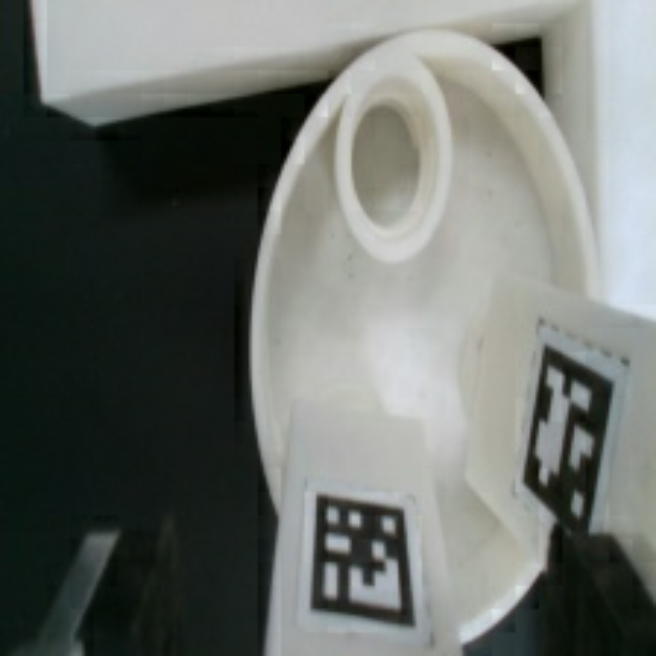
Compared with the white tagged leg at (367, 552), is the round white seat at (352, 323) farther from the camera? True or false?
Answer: true
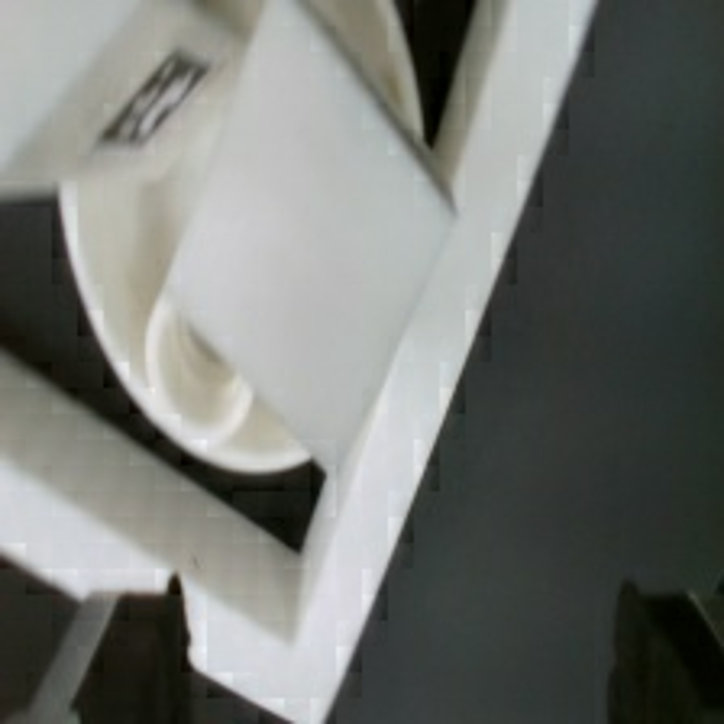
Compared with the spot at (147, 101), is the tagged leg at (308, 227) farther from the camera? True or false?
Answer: false
